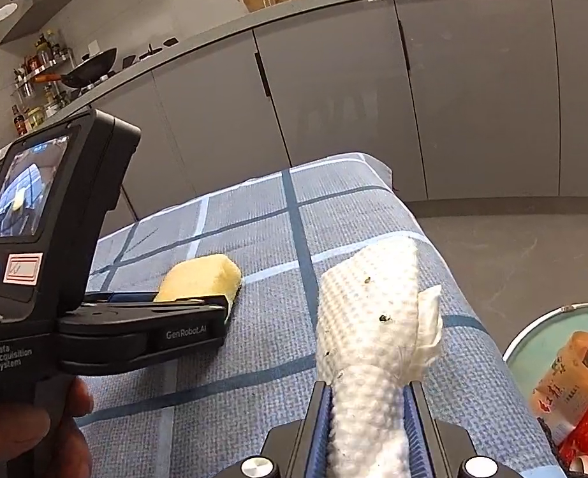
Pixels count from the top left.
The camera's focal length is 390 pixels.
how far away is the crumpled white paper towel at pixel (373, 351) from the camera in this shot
4.4 in

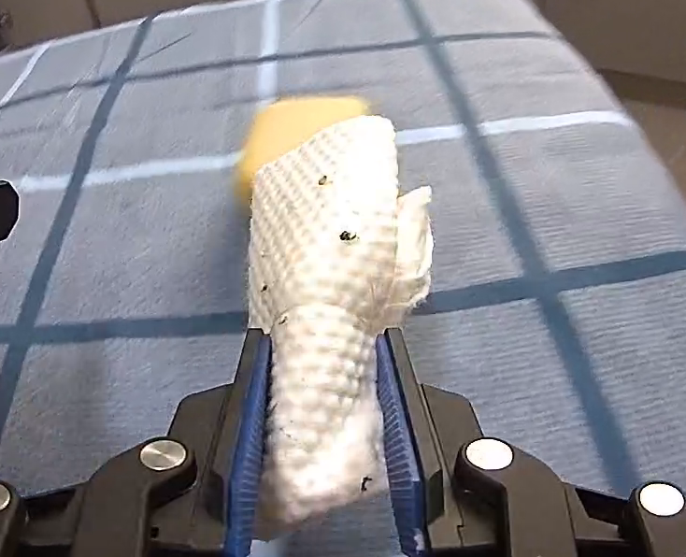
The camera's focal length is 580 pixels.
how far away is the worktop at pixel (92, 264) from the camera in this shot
9.5 in

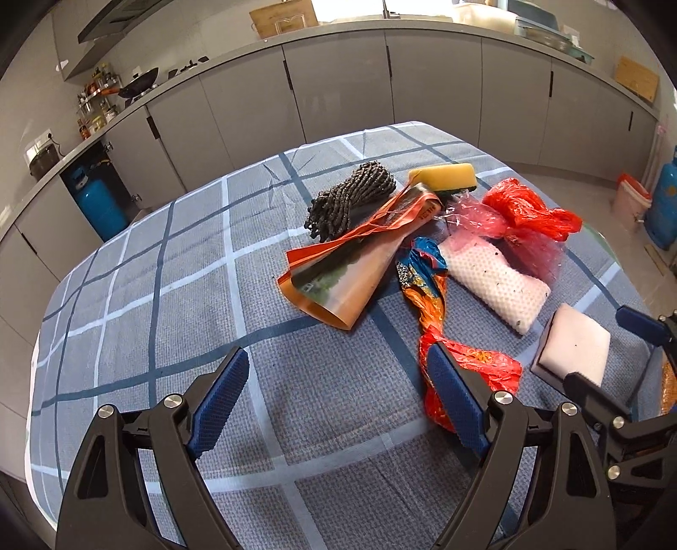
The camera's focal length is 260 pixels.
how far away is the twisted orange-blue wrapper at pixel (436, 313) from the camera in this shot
6.4 in

